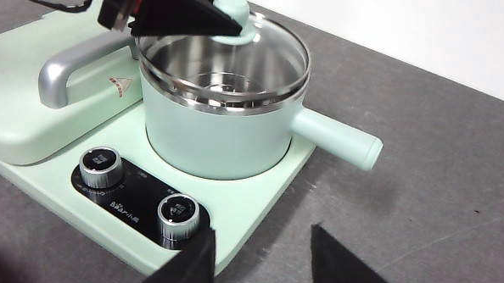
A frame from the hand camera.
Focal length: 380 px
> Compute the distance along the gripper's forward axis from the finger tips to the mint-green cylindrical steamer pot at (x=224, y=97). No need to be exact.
approximately 19 cm
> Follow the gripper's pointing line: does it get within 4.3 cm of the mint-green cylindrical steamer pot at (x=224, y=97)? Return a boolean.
true
